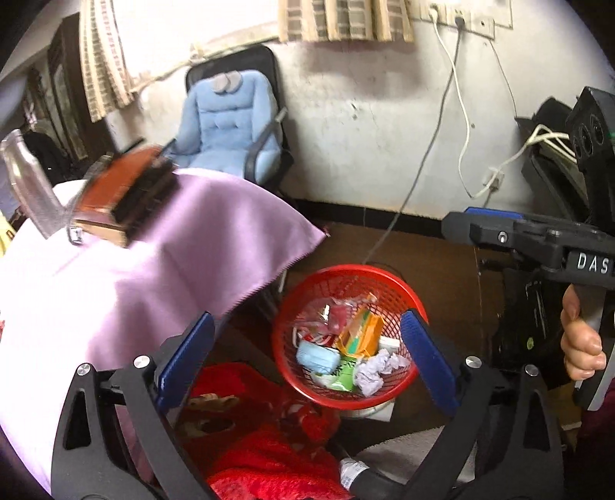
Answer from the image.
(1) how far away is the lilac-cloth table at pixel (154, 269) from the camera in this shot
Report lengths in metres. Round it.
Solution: 0.14 metres
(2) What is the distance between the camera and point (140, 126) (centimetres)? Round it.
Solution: 107 centimetres
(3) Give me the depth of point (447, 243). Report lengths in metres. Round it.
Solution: 1.02 metres
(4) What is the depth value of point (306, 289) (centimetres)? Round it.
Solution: 35 centimetres
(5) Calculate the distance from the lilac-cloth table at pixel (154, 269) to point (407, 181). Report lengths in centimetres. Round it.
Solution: 97 centimetres
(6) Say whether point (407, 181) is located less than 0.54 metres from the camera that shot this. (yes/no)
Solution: No
